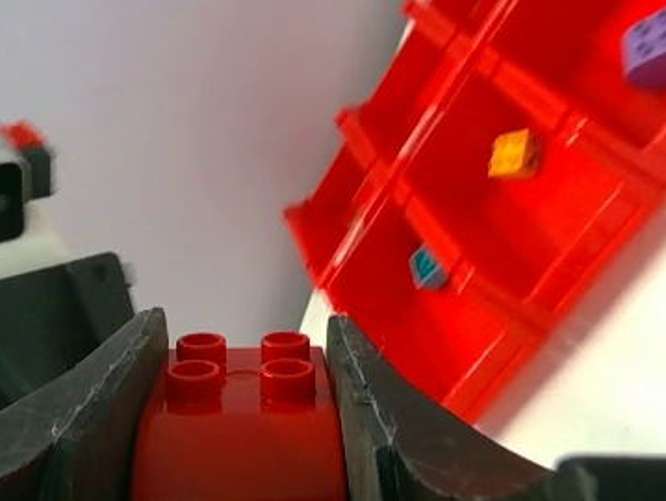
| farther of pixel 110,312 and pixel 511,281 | pixel 511,281 |
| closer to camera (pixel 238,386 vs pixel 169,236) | pixel 238,386 |
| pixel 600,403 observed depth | 49cm |
